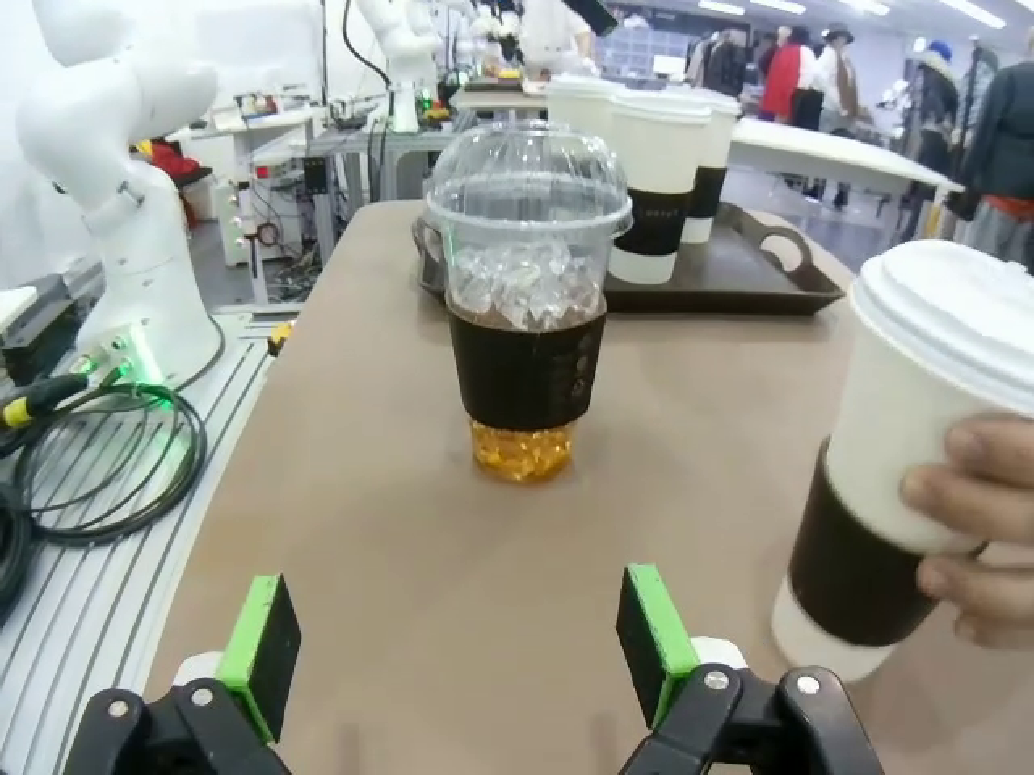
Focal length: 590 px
Width-wise, the iced coffee comes in at 7.4 cm.
The photo places the iced coffee at a depth of 24.9 cm.
